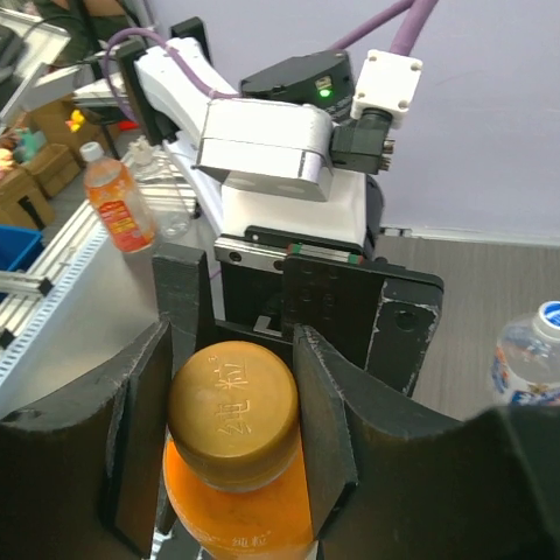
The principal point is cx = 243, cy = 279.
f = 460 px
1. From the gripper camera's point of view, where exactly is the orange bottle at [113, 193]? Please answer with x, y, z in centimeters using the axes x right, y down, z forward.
-21.2, -14.1, 74.7
